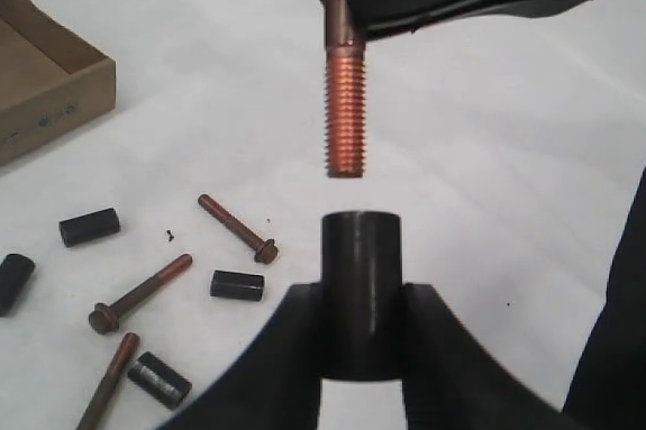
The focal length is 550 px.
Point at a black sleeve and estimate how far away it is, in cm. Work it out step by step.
Location: (363, 293)
Opposite edges: (361, 211), (361, 381)
Apparent size = 381 − 211 = 170 px
Real size ≈ 3.4 cm
Distance = focal length × real size ÷ apparent size = 550 × 3.4 ÷ 170 = 11.0 cm
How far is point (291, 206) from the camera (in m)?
0.440
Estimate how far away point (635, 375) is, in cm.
44.5
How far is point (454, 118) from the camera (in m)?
0.580
